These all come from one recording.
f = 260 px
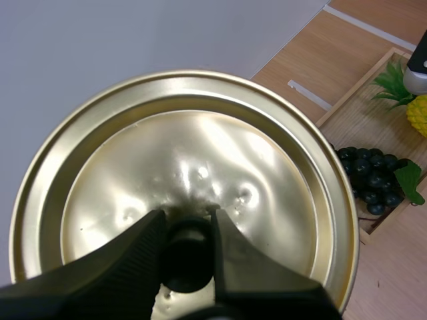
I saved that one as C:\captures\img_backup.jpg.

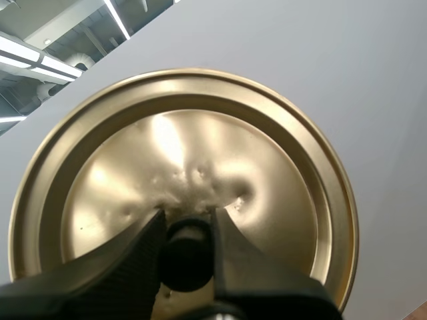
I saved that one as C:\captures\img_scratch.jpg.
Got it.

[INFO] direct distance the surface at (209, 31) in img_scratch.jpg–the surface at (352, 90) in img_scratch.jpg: 28 cm
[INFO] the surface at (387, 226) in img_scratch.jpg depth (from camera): 51 cm
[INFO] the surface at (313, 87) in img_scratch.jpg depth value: 44 cm
